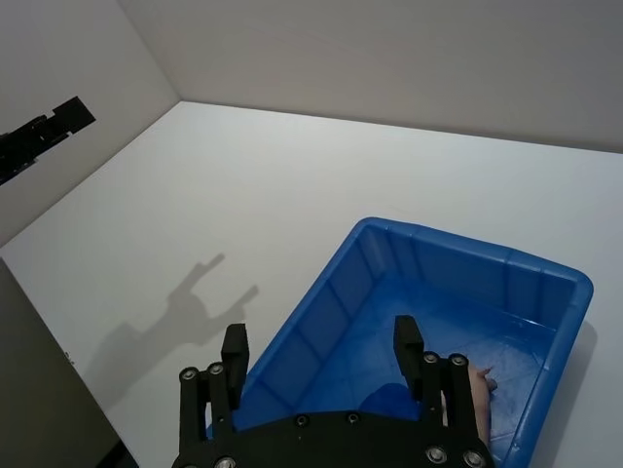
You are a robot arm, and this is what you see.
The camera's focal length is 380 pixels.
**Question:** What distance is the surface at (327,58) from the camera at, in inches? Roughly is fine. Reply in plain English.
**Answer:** The camera sees the surface at (327,58) at a depth of 21 inches.

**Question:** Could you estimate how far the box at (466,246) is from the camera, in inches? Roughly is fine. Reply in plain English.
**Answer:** The range from the camera to the box at (466,246) is 11 inches.

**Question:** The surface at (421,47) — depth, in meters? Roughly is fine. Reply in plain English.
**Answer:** The surface at (421,47) lies at roughly 0.43 meters from the camera.

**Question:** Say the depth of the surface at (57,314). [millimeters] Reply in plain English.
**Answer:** Seen from the camera, the surface at (57,314) lies at a depth of 536 millimeters.

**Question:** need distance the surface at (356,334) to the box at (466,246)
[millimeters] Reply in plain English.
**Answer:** The actual distance between the surface at (356,334) and the box at (466,246) is close to 127 millimeters.

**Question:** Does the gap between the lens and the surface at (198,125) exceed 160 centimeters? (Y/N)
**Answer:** N

